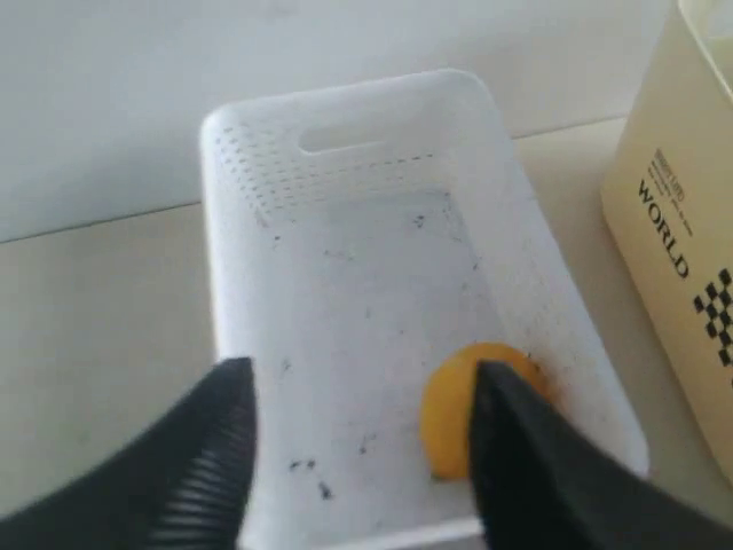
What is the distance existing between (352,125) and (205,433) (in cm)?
24.0

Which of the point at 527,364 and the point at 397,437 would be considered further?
the point at 397,437

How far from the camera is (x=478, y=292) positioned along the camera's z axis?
321mm

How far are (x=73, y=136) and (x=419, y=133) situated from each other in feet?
0.606

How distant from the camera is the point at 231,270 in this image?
268 mm

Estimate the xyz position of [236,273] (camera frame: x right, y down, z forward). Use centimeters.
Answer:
(-6.2, 1.2, 27.5)

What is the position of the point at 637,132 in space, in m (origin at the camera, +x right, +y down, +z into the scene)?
(0.134, -0.057, 0.279)

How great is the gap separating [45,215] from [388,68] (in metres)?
0.224

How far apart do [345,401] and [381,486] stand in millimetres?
45

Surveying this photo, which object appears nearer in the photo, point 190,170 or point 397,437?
point 397,437

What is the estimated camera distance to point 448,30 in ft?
0.965

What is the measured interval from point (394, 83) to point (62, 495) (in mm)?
256

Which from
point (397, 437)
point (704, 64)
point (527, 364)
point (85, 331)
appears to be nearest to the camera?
point (704, 64)

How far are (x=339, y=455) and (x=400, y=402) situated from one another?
40mm

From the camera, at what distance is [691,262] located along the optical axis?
0.250 metres

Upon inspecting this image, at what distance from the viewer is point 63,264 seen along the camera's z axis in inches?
13.58

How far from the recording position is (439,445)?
0.243 meters

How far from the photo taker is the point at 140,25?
0.827 ft

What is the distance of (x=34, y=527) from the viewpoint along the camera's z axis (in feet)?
0.197

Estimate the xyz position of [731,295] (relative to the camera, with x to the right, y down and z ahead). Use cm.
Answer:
(14.5, 1.8, 22.6)

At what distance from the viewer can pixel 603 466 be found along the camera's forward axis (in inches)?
3.10

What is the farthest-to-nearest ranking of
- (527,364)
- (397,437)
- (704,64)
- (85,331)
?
(85,331), (397,437), (527,364), (704,64)
